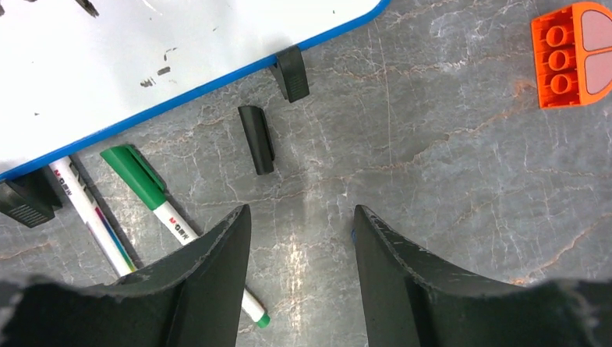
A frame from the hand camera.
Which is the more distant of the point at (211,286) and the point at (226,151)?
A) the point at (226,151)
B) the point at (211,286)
A
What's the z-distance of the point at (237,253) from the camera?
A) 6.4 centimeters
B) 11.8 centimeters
B
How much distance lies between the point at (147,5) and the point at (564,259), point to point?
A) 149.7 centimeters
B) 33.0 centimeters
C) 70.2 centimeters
B
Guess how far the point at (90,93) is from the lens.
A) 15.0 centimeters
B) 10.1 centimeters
A
